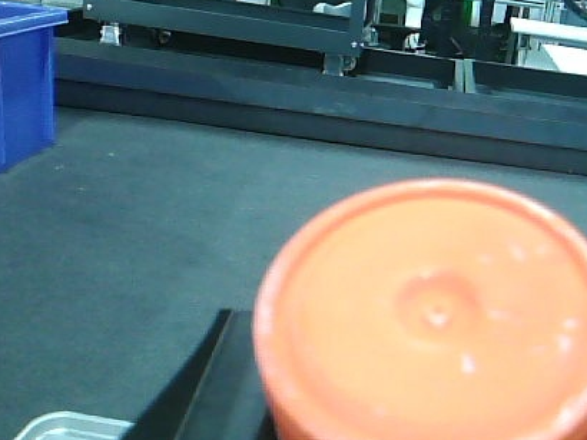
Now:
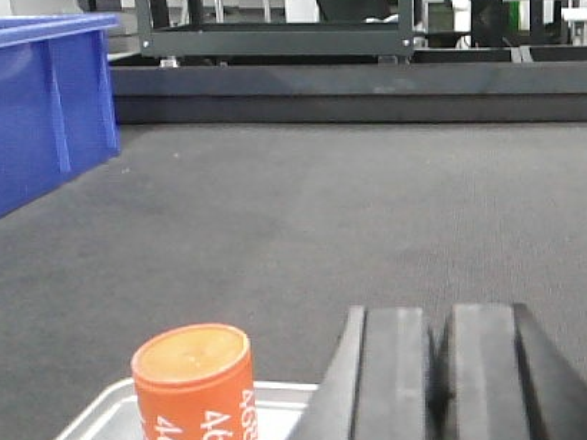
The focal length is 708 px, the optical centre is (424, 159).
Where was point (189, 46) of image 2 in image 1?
[134, 15]
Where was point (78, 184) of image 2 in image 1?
[10, 177]
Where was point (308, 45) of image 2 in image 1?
[255, 33]
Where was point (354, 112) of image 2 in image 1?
[292, 127]
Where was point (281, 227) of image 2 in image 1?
[207, 253]
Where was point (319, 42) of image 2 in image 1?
[267, 31]
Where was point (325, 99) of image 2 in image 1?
[266, 111]
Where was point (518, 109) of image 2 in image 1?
[448, 146]
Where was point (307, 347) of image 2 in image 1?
hidden
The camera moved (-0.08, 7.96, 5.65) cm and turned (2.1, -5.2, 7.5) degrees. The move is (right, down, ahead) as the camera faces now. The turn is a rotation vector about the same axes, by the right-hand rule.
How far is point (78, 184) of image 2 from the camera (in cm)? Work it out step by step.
Same point in image 1: (10, 177)
Lens distortion: too large to triangulate
Depth by eye ≈ 78.6 cm
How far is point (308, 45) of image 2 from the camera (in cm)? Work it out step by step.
Same point in image 1: (255, 33)
Lens distortion: small
With the camera's turn undone = (255, 33) rotated by (-2.1, 5.2, -7.5) degrees = (309, 80)
Parallax in y = 80 − 45 = 35 px
Pixels from centre = 80 − 159 = -79 px
Depth = (focal length × move down − pixels from centre × move ahead) / parallax = (708 × 7.96 − (-79) × 5.65) / 35 = (5635.68 − (-446.35)) / 35 = 6082.03 / 35 = 173.8 cm
